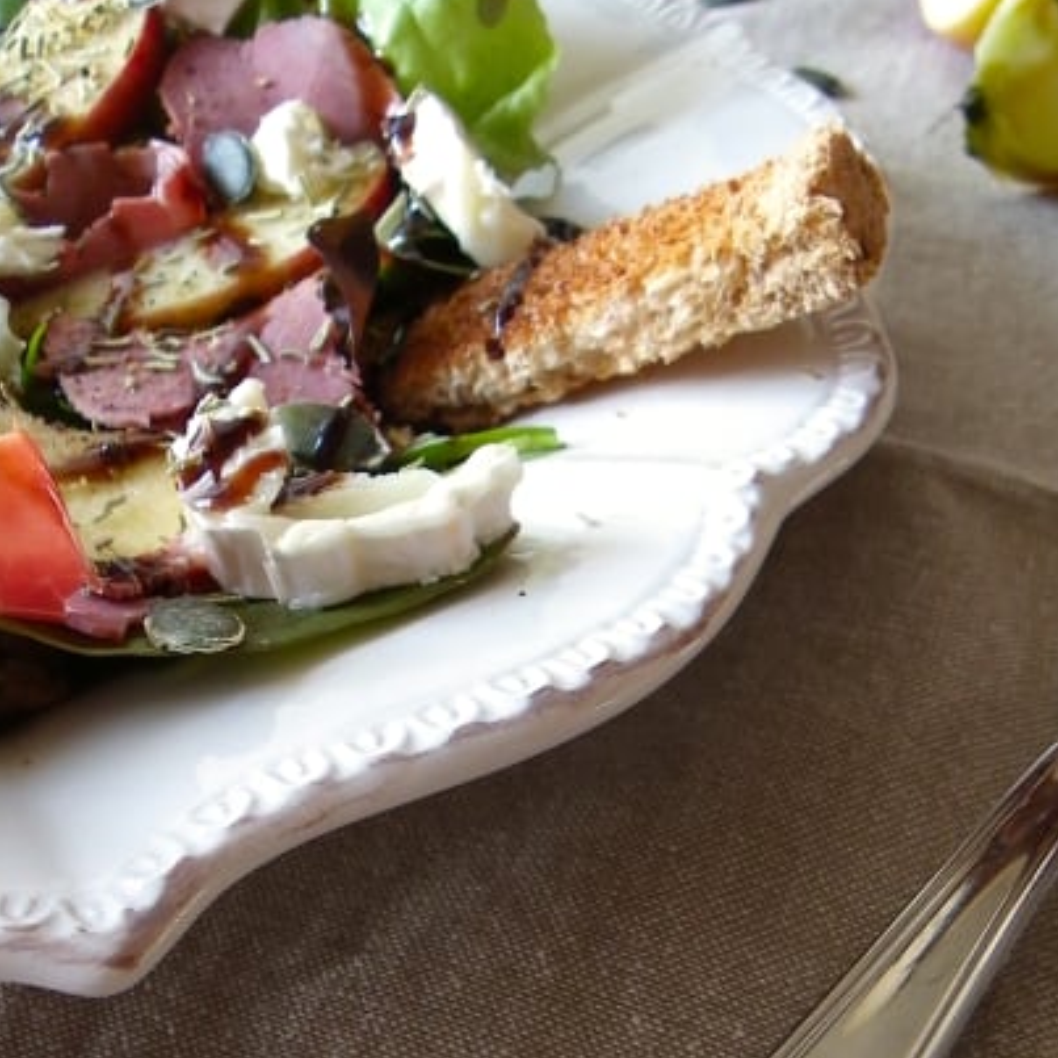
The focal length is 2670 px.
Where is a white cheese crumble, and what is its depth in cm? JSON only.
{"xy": [355, 529], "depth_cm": 35.2}
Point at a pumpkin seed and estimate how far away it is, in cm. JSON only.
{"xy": [192, 626], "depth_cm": 34.9}
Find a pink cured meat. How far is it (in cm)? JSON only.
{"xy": [206, 363], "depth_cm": 41.2}
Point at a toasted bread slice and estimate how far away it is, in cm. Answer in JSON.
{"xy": [649, 290], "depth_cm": 39.2}
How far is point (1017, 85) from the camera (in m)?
0.488
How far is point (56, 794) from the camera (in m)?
0.333
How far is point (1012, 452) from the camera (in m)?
0.439
